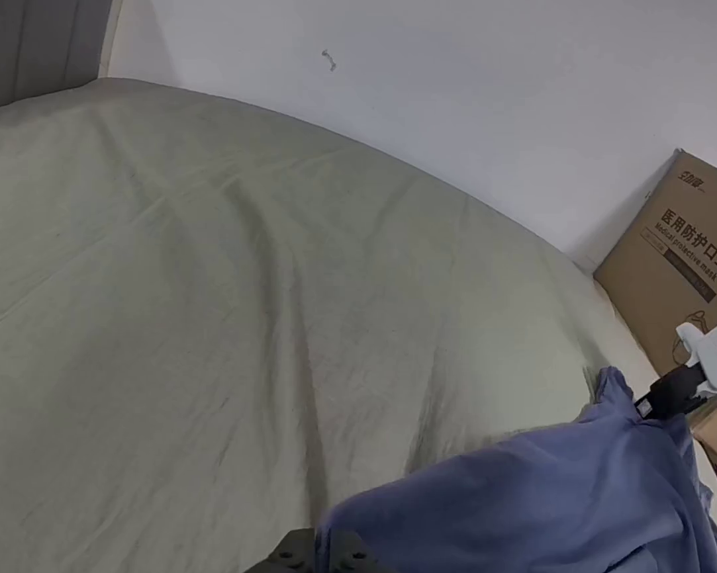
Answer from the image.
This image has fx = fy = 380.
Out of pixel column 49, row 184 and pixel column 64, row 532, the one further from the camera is pixel column 49, row 184.
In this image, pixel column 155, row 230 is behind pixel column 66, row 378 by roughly 13.0 centimetres.
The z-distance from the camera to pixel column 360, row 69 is 83.9 centimetres.
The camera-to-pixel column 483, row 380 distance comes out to 29.7 centimetres.
